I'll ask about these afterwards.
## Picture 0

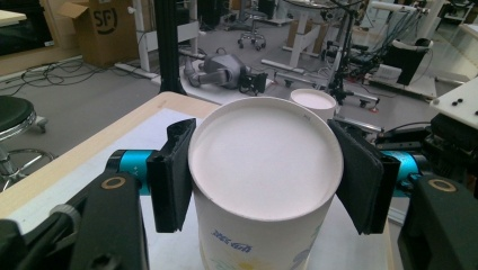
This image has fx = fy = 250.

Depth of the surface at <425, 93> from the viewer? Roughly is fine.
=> 93 in
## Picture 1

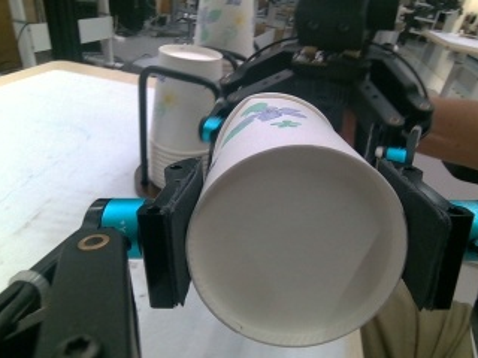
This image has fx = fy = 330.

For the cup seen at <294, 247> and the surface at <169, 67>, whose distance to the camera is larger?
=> the surface at <169, 67>
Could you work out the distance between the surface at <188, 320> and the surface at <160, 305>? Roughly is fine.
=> 6 in
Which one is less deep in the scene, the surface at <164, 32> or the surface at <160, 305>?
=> the surface at <160, 305>
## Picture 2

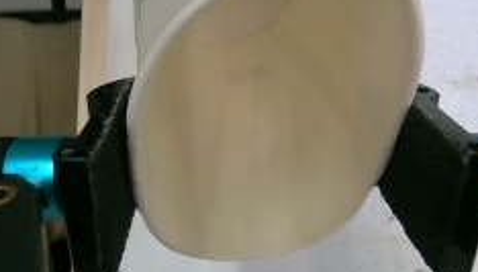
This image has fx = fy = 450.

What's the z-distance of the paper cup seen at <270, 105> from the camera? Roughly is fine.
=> 5 in
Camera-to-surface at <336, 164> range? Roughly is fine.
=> 4 in
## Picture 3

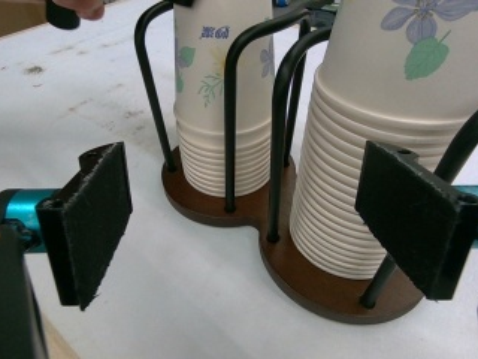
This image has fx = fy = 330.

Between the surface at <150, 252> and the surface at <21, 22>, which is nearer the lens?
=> the surface at <150, 252>
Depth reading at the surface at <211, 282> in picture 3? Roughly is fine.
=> 8 in
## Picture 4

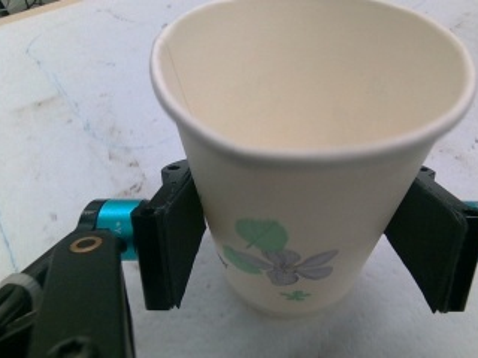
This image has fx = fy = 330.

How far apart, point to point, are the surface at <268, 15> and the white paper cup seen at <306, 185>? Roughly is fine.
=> 2 in
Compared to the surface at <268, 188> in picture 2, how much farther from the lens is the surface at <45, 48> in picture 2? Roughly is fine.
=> 9 in
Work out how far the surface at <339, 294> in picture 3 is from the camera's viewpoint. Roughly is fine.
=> 7 in
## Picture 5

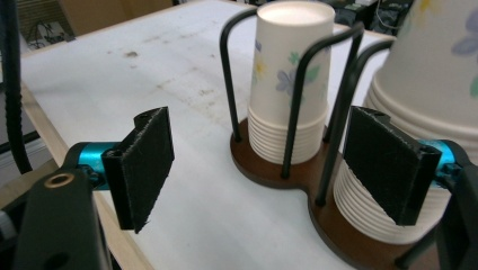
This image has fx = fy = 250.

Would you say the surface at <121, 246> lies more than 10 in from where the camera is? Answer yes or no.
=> no
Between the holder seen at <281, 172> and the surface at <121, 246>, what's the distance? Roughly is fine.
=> 6 in
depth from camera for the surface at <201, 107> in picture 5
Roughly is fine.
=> 13 in
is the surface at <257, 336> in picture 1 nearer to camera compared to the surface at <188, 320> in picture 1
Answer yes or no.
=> yes
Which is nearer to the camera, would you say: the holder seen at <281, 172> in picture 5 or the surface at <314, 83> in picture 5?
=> the surface at <314, 83> in picture 5
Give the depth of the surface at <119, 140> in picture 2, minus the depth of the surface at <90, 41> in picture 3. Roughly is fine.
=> -17 in
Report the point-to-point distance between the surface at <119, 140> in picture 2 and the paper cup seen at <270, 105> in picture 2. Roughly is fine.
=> 2 in
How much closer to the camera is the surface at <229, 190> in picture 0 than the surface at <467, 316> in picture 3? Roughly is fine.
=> 4 in
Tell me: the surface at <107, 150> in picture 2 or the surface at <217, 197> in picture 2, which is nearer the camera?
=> the surface at <107, 150> in picture 2
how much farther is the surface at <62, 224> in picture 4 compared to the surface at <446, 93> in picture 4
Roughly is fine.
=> 3 in
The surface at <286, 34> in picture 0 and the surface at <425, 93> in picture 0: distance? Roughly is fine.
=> 90 in
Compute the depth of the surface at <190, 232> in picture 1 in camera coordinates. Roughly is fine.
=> 3 in
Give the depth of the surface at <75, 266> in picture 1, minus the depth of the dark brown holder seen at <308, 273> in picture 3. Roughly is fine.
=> -5 in
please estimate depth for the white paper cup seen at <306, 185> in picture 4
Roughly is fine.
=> 2 in
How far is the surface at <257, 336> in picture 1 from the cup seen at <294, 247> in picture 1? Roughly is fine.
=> 1 in
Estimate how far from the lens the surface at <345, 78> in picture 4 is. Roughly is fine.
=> 4 in
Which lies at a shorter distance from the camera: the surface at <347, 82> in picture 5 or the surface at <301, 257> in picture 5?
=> the surface at <347, 82> in picture 5
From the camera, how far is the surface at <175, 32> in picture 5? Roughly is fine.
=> 21 in
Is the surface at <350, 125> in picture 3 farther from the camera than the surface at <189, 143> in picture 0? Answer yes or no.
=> yes
